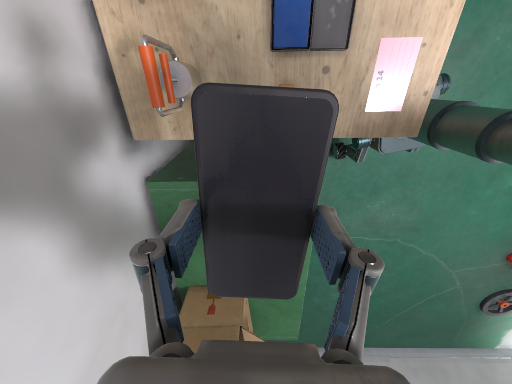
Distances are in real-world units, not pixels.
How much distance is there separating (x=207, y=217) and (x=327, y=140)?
0.285 ft

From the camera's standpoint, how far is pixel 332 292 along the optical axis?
6.853 feet

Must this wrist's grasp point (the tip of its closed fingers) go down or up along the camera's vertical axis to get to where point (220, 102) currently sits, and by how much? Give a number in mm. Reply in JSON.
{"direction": "up", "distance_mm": 65}

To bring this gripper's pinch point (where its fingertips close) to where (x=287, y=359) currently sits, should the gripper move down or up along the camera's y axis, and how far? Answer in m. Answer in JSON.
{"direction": "down", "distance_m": 0.021}

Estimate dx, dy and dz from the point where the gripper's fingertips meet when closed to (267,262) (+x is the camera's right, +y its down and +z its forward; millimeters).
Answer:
(8, 32, 17)

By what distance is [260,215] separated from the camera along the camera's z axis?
13.2cm

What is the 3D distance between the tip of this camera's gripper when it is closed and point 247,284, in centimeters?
6.2

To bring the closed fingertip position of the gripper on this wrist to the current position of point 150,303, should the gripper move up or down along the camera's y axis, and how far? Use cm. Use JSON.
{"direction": "down", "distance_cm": 2.2}

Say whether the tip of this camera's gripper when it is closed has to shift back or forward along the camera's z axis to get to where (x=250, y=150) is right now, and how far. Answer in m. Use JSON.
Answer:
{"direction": "back", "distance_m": 0.023}

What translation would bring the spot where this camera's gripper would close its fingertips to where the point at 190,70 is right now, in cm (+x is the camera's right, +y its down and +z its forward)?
(-11.5, -23.3, 21.8)

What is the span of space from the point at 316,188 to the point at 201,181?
70 millimetres

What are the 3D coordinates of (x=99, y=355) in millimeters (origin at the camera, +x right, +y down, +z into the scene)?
(-296, 310, 382)

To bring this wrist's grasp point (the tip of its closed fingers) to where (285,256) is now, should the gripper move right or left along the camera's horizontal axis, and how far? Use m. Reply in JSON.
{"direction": "right", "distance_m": 0.021}

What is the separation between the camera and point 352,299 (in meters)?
0.08

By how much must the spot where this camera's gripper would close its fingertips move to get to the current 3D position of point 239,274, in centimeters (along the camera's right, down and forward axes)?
(-1.4, 4.4, 2.4)

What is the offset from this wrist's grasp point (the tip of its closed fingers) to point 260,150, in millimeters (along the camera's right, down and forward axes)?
(2, -44, -23)

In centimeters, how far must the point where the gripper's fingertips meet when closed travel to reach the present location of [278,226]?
1.5

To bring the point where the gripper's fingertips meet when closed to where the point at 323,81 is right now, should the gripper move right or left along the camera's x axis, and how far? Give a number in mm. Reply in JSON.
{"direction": "right", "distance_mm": 135}

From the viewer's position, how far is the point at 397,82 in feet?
1.33

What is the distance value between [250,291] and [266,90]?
0.491ft
